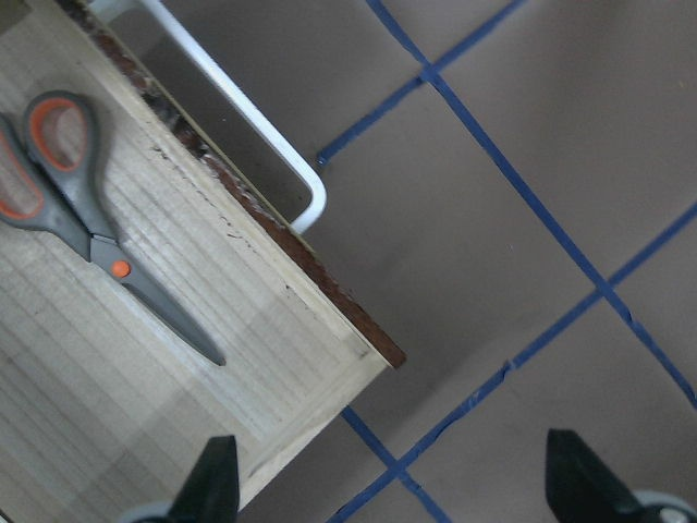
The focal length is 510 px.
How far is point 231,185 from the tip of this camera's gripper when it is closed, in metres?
0.14

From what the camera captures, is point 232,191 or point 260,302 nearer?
point 232,191

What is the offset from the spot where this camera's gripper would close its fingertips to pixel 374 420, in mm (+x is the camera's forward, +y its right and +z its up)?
(271, 8, -77)

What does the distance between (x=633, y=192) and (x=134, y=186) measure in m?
0.40

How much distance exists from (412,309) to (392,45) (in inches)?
8.79

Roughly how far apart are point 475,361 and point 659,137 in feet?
0.83

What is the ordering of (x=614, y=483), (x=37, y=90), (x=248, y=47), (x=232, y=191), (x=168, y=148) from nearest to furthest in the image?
(x=614, y=483) → (x=232, y=191) → (x=168, y=148) → (x=37, y=90) → (x=248, y=47)

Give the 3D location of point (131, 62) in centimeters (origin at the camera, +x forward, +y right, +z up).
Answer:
(24.1, -10.5, 9.5)

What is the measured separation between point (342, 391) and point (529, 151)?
27.6 cm

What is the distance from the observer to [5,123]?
292mm

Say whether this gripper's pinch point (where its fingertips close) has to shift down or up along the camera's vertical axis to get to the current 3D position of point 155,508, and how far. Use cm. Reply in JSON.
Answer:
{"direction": "down", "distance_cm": 8.8}

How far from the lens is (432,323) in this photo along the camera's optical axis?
0.43 m

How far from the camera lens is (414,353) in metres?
0.43

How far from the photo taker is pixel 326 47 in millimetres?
421

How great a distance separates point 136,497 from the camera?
0.30 meters

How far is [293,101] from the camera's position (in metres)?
0.42

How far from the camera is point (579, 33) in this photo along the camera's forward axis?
0.43 m

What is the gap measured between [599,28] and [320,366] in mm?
375

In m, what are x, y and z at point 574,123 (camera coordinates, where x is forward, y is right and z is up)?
(0.436, 0.193, 0.119)

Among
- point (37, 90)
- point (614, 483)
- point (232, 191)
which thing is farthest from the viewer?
point (37, 90)

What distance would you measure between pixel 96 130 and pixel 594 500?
1.009 feet

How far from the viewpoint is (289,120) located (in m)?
0.42

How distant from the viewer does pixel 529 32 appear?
432 mm

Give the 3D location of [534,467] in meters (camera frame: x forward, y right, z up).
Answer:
(0.441, 0.160, -0.180)

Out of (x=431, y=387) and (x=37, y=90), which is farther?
(x=431, y=387)

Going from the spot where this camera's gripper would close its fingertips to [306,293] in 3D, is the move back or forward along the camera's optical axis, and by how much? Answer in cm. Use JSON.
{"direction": "forward", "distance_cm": 13.7}
